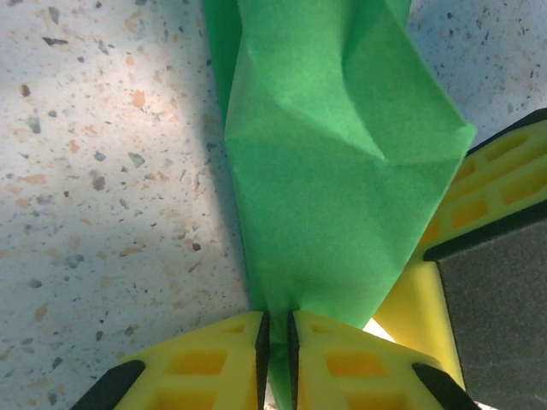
(1) If I'm looking through this camera, how far away is the surface at (44, 92)?
Solution: 2.7 inches
(2) Can you measure the surface at (379, 166) to the surface at (44, 92)?
Solution: 2.9 inches
(3) From where this photo was taken, how far away is the surface at (147, 260)?
Solution: 3.1 inches
(4) Can you tell how far the surface at (126, 205) is from the camera?
Solution: 3.0 inches
(5) What's the as-the-crow-flies distance from the surface at (147, 260) to the surface at (304, 129)?
Solution: 1.9 inches
(6) Taking depth into account, what's the distance between the surface at (390, 220) and the surface at (396, 196)?
Solution: 0.2 inches
